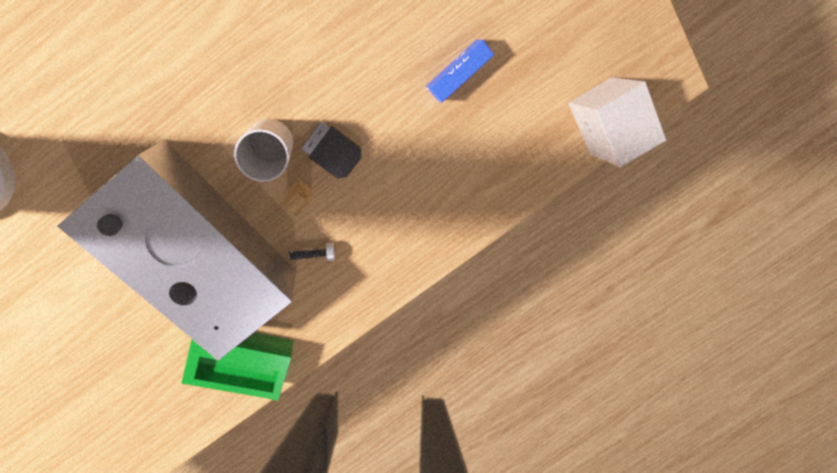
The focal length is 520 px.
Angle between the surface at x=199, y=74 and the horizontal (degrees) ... 0
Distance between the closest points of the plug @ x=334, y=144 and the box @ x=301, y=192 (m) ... 0.023
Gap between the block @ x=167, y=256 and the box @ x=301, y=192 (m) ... 0.051
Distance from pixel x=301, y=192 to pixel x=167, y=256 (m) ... 0.124
